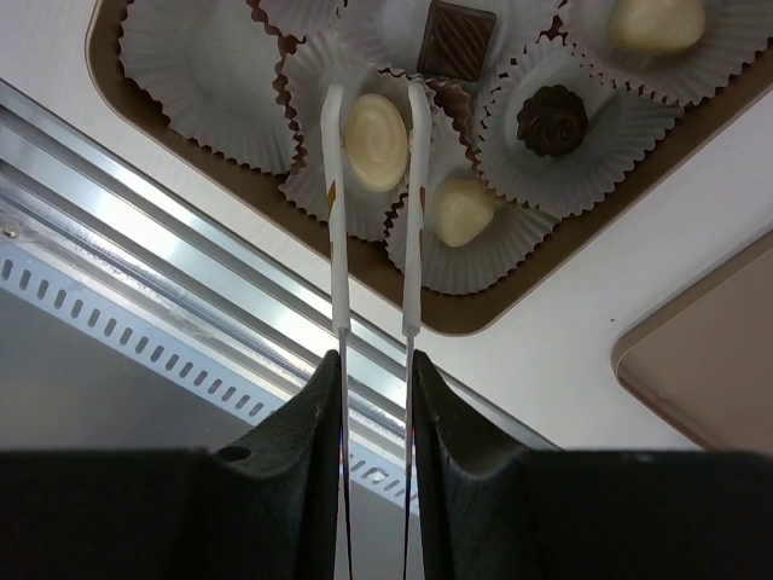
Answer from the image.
Would packing the pleated white paper cup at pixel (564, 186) away shrink the tally of items right of the gripper in the camera's view?
a. no
b. yes
b. yes

If a grasp were aimed at the exact centre of this view, on which side of the pleated white paper cup would the gripper close, left or right?
a. right
b. left
b. left

